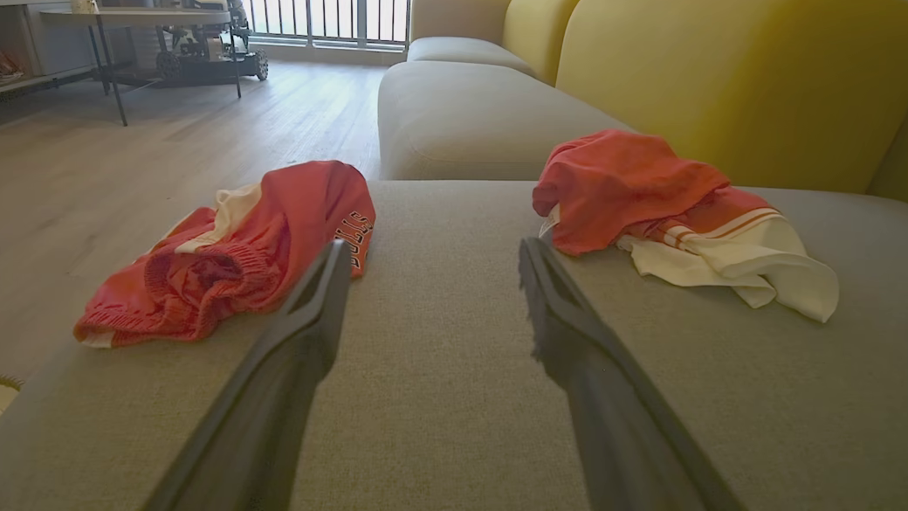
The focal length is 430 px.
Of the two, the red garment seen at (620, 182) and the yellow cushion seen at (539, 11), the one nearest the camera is the red garment.
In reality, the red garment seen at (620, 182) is 15.3 cm wide.
